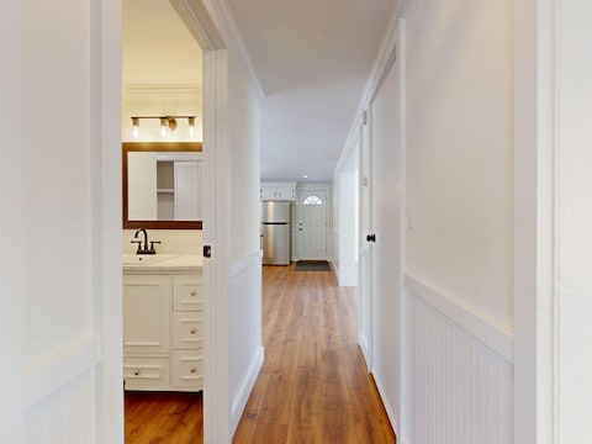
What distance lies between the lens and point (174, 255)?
2851mm

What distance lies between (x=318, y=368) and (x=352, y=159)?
3.32 meters

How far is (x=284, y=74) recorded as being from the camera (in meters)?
2.54

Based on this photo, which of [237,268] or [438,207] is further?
[237,268]

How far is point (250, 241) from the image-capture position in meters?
2.61

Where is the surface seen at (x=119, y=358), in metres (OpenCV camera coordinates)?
(-0.39, 0.30, 0.81)

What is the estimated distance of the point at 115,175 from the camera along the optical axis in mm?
784

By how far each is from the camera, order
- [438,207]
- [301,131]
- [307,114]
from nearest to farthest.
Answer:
[438,207] → [307,114] → [301,131]

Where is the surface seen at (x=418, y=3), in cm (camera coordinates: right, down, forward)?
(51, -90, 146)

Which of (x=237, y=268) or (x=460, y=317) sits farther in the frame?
(x=237, y=268)

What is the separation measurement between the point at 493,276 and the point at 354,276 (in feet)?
18.5

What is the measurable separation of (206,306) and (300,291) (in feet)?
13.8

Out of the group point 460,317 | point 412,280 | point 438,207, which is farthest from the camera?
point 412,280

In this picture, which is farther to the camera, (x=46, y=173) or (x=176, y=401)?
(x=176, y=401)

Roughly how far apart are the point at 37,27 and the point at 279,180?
8821 millimetres

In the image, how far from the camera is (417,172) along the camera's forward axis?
1.51 m

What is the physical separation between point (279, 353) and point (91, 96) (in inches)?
111

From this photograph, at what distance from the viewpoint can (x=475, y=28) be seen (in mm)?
978

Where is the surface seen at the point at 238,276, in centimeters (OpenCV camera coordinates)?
(-33, 32, 211)

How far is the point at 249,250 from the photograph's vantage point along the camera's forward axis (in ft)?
8.36

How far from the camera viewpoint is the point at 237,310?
6.85 ft

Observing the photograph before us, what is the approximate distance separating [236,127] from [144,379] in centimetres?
170

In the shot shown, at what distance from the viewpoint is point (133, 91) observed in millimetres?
2851
